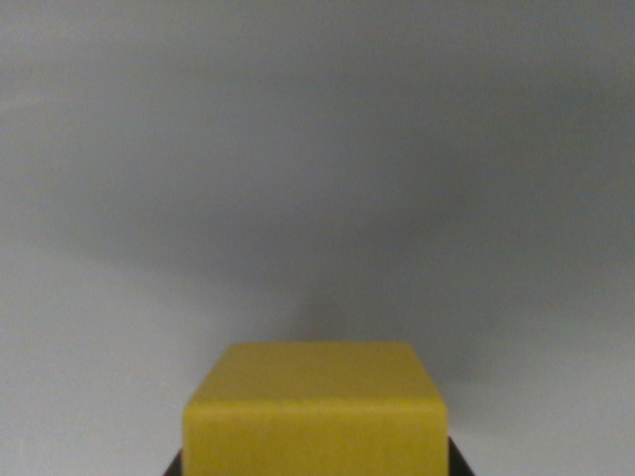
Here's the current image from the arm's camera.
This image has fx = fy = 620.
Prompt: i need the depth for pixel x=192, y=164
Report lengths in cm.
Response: around 16.7 centimetres

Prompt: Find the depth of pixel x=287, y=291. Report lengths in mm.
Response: around 170 millimetres

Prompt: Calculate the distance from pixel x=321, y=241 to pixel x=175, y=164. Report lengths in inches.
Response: around 1.7 inches

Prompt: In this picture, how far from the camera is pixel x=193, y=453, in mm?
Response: around 100 millimetres

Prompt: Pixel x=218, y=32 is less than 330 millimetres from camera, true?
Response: yep

